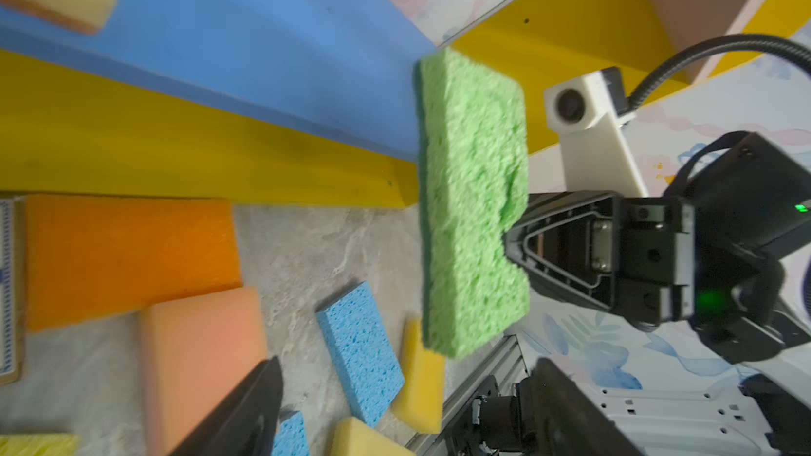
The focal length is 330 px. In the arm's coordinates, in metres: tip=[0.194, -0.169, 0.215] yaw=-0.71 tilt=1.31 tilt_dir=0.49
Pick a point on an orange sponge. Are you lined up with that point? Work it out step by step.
Orange sponge: pixel (119, 255)
Going straight down, the gripper lands at: (117, 421)
Offset right in the picture ≈ -0.042 m
Offset up in the picture ≈ 0.078 m
Picture right, in the arm's axes = (cos(yaw), sin(yaw)) = (cos(-0.71), sin(-0.71)) = (0.758, -0.652)
Picture up, in the arm's axes = (-sin(yaw), cos(yaw)) = (0.652, 0.758)
Move = offset right × picture right + offset up × picture up = -0.042 × (0.758, -0.652) + 0.078 × (0.652, 0.758) = (0.019, 0.087) m
Target = tip + move = (0.194, -0.169) + (0.019, 0.087) = (0.213, -0.082) m
Length of the move = √(0.019² + 0.087²) = 0.089 m
Lined up (within 0.02 m)? 0.089 ≥ 0.02, so no
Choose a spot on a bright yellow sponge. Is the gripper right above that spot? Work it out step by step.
Bright yellow sponge: pixel (418, 405)
Going straight down, the gripper lands at: (117, 421)
Offset right in the picture ≈ 0.281 m
Offset up in the picture ≈ 0.028 m
Picture right, in the arm's axes = (cos(yaw), sin(yaw)) = (cos(-0.71), sin(-0.71)) = (0.758, -0.652)
Picture up, in the arm's axes = (-sin(yaw), cos(yaw)) = (0.652, 0.758)
Move = offset right × picture right + offset up × picture up = 0.281 × (0.758, -0.652) + 0.028 × (0.652, 0.758) = (0.231, -0.162) m
Target = tip + move = (0.194, -0.169) + (0.231, -0.162) = (0.425, -0.331) m
Length of the move = √(0.231² + (-0.162)²) = 0.282 m
Lined up (within 0.02 m)? 0.282 ≥ 0.02, so no
